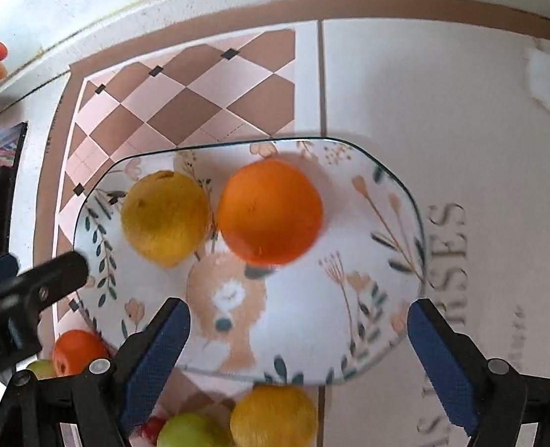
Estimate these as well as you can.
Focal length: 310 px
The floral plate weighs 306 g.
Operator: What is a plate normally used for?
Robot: Serving food
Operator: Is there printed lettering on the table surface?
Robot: Yes, there is printed lettering on it.
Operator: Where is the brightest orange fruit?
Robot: It is on the plate, next to a yellowish fruit.
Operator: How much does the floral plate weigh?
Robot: 306 g
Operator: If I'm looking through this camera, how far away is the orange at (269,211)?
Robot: around 164 millimetres
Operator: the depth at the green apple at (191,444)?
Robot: around 172 millimetres
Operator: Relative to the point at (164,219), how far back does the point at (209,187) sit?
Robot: around 54 millimetres
